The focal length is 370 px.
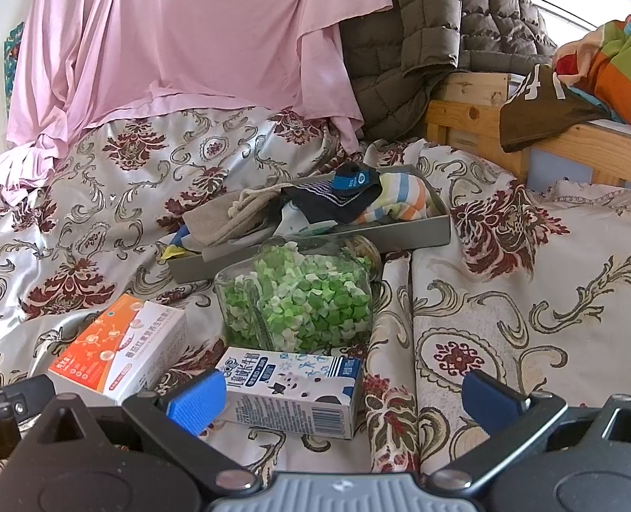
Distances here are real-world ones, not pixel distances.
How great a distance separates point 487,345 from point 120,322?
1.036ft

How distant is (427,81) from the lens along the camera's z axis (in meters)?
0.737

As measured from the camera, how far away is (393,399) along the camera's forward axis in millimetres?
226

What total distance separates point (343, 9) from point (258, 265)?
738 mm

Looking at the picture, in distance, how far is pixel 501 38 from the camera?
0.687 m

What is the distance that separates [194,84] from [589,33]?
982mm

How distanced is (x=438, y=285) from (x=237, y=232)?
22.5 cm

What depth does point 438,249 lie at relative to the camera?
40.4 cm

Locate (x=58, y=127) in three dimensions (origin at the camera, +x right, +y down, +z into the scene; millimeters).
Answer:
(-759, -388, 843)

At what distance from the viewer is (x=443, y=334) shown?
0.931 feet

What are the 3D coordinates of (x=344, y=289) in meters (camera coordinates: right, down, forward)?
(0.025, 0.029, 0.318)

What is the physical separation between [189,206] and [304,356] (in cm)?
42.2

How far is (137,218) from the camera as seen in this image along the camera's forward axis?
0.584 meters

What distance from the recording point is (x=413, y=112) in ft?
2.537

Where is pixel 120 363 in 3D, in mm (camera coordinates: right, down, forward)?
(-157, 82, 255)

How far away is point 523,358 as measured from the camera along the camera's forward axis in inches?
10.06

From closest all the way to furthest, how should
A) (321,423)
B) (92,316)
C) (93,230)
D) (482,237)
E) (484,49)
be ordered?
(321,423), (92,316), (482,237), (93,230), (484,49)

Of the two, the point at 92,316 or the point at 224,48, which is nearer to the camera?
the point at 92,316

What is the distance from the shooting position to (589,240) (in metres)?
0.262

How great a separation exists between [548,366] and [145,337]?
13.26 inches

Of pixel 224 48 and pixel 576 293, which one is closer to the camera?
pixel 576 293

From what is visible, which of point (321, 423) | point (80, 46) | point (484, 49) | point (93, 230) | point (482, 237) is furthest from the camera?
point (80, 46)

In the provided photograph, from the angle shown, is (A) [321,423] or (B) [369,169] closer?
(A) [321,423]
